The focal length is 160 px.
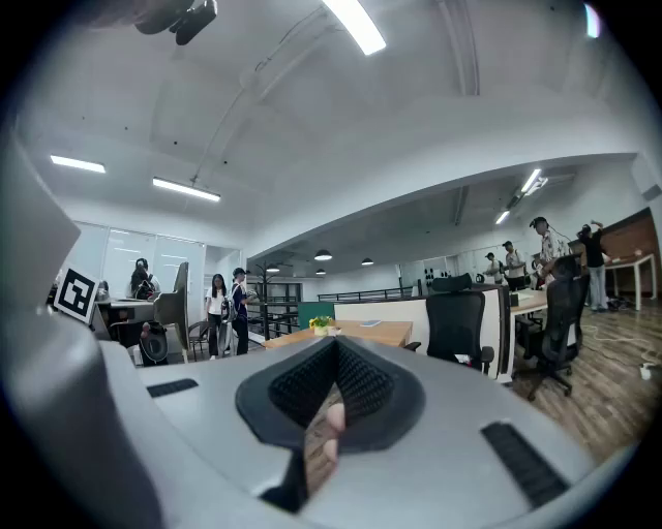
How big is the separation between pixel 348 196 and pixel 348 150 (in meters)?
0.873

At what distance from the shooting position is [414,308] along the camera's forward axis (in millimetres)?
1401

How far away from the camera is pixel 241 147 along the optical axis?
2260 millimetres

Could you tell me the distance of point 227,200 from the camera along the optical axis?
3.488 meters

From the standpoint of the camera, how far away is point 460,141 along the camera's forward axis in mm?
1223

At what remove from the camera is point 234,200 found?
11.705ft

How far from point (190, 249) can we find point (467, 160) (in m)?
5.023

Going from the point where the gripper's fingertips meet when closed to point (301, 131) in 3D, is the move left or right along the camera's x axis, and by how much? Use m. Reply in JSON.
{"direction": "left", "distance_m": 0.579}

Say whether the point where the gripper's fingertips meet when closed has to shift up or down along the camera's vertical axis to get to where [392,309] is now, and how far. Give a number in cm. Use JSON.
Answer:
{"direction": "down", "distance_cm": 46.5}

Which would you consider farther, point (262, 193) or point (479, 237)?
point (479, 237)

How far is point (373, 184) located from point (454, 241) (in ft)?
15.902

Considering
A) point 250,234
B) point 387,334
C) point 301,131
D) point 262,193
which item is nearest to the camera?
point 387,334

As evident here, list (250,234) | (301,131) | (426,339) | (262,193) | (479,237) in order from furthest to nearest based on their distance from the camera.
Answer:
(479,237) → (250,234) → (262,193) → (301,131) → (426,339)

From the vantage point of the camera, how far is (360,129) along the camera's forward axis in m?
2.073

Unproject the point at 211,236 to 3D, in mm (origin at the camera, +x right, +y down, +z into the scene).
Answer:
(-2991, -578, 3170)

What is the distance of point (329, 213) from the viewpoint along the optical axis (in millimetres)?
2268

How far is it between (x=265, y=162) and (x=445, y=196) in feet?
15.093

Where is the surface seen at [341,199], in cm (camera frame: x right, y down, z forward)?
(9.7, -86.9, 216.3)

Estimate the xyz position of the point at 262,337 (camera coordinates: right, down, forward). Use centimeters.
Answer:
(-167.6, 178.4, 317.4)

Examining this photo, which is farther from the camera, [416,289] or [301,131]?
[416,289]

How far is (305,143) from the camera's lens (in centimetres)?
247.6

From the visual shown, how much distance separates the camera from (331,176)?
92.05 inches

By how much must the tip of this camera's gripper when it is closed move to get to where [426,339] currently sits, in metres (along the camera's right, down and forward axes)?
(0.893, 0.718, 1.179)

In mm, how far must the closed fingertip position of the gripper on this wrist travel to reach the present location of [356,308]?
1762

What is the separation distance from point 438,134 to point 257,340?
4.901 m

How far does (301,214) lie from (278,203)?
3.013 ft
